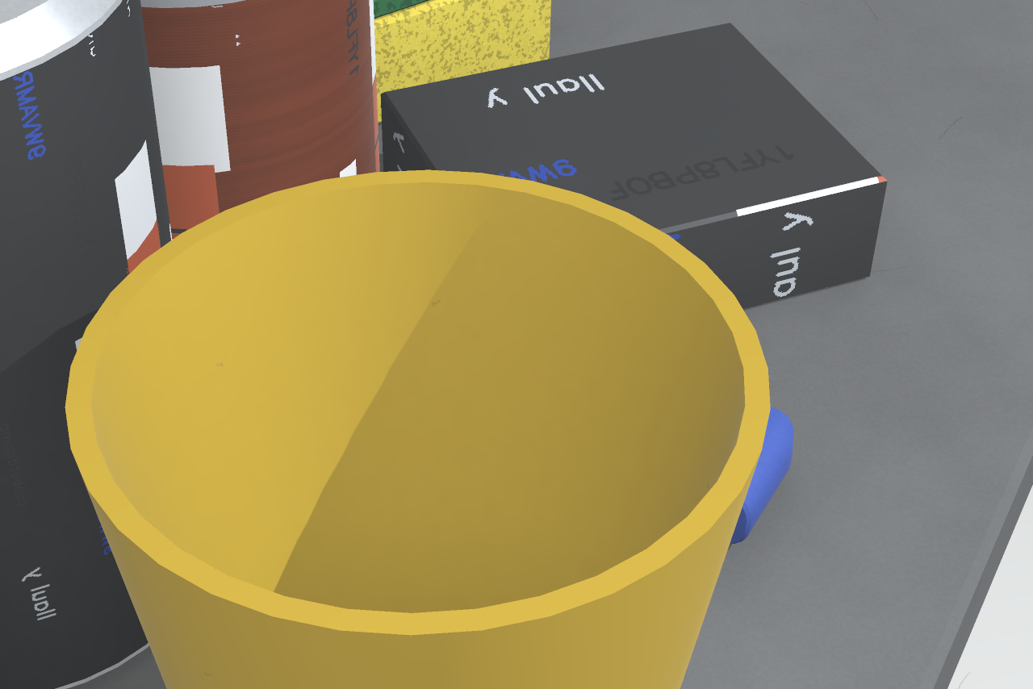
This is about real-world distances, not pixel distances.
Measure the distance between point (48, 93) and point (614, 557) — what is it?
104 millimetres

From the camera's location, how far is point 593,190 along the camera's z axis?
36.2cm

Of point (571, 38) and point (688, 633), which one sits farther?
point (571, 38)

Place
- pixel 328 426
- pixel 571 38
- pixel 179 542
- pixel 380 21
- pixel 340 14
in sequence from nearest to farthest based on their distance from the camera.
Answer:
pixel 179 542 < pixel 328 426 < pixel 340 14 < pixel 380 21 < pixel 571 38

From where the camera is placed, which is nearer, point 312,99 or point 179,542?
point 179,542

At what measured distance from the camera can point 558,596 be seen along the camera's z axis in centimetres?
18.7

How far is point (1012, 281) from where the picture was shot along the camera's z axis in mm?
385

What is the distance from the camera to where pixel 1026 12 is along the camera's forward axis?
47.6cm

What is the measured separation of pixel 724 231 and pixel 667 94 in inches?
1.83

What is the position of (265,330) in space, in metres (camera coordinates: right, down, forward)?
(-0.035, -0.002, 0.248)

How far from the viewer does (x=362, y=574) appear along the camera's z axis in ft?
0.92

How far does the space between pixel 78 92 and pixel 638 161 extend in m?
0.16

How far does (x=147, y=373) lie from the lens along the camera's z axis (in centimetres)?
23.0

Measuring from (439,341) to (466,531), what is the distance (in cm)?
3.5

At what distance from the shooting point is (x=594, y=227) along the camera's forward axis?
9.48 inches

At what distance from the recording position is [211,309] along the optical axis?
239 millimetres

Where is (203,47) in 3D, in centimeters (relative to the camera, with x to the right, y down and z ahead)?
(-5.4, -5.1, 30.7)

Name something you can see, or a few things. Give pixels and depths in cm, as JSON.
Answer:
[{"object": "box", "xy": [666, 152], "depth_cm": 37.3}]
